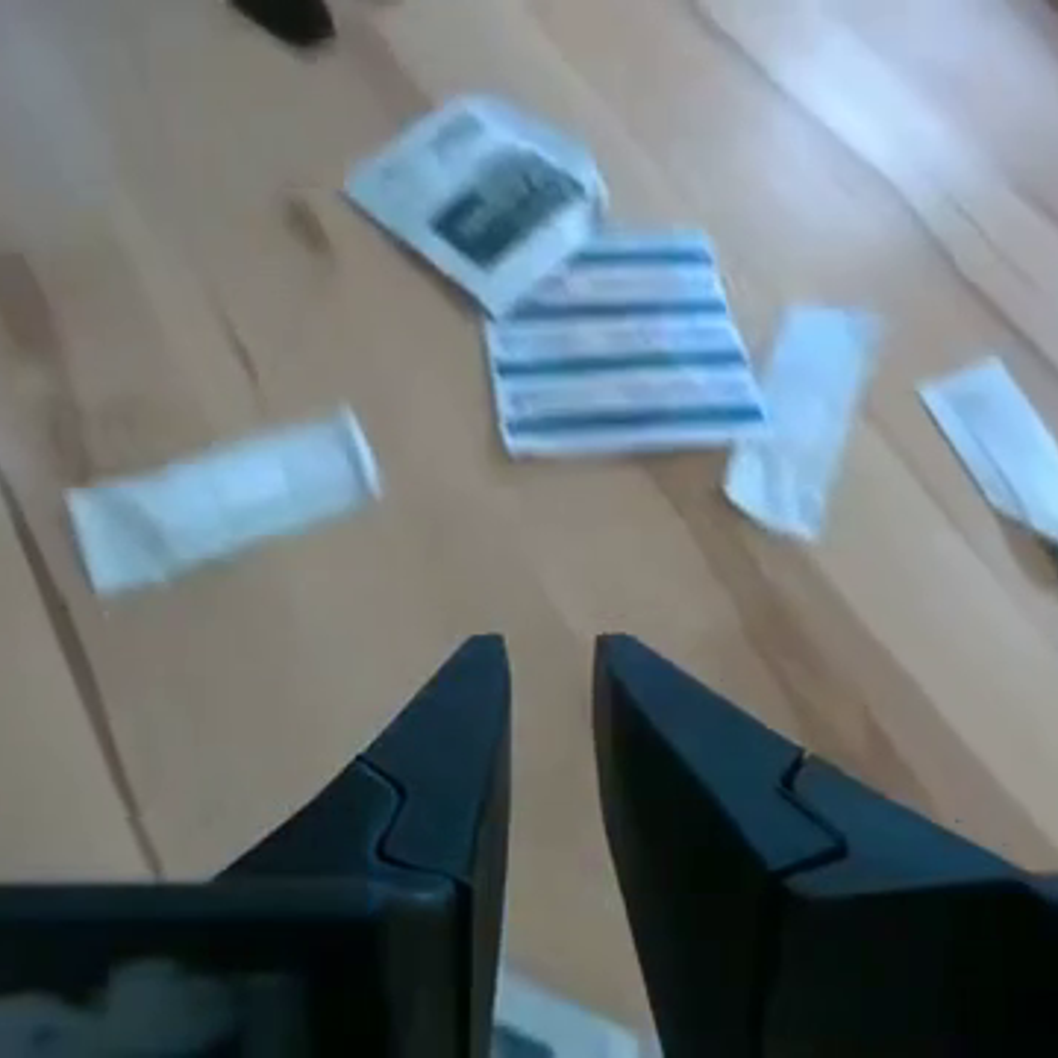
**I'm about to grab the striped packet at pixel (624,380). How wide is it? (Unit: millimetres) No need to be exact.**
60mm

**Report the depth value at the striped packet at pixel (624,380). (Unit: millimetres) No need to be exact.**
216mm

